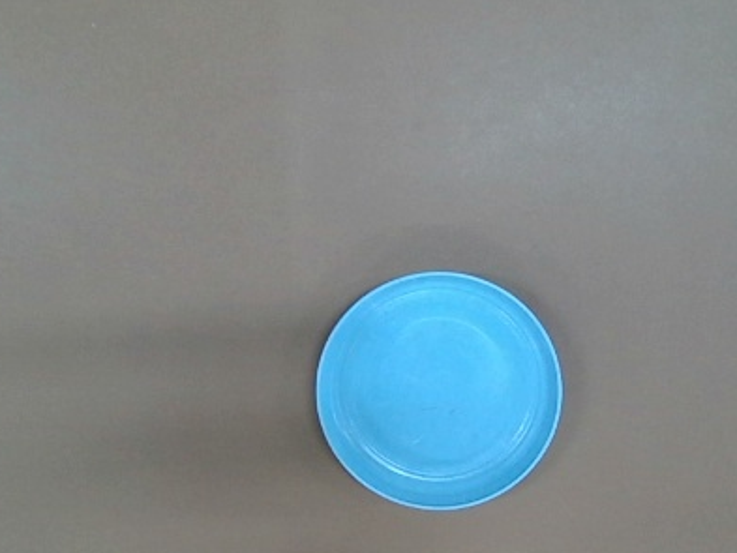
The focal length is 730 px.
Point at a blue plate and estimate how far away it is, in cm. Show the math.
Location: (439, 381)
Endpoints: (317, 390), (561, 390)
Size in the image = 561 - 317 = 244 px
True size: about 19.6 cm
Distance from the camera = focal length * true size / size in the image = 730 * 19.6 / 244 = 58.6 cm
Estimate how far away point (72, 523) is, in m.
0.644
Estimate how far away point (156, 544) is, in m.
0.643
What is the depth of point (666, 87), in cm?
55.8
